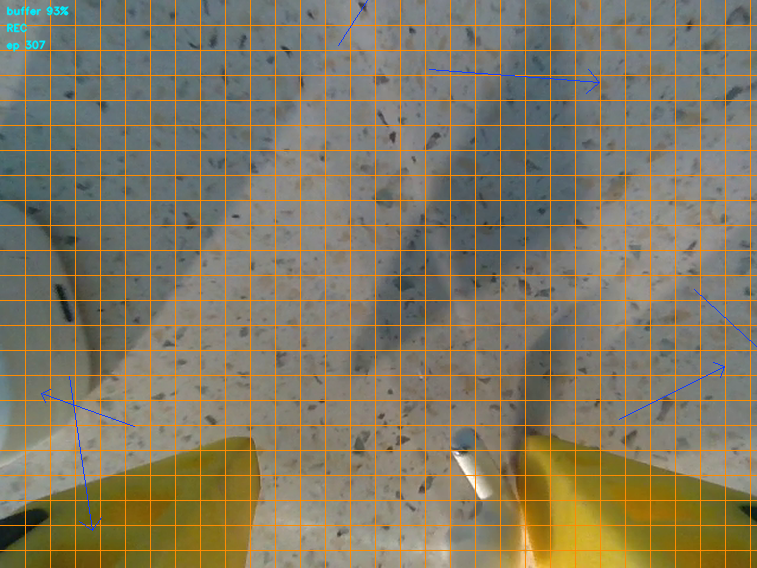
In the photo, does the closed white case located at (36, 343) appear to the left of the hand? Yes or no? yes
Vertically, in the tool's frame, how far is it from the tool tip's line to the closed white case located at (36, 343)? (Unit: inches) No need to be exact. up: 1 inch
